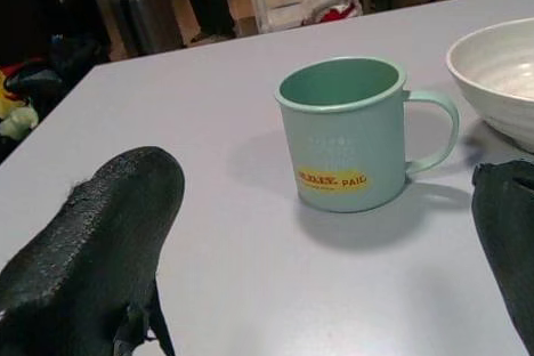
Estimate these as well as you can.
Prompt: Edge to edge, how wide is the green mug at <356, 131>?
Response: 10.3 centimeters.

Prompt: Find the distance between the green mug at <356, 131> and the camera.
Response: 26.2 centimeters.

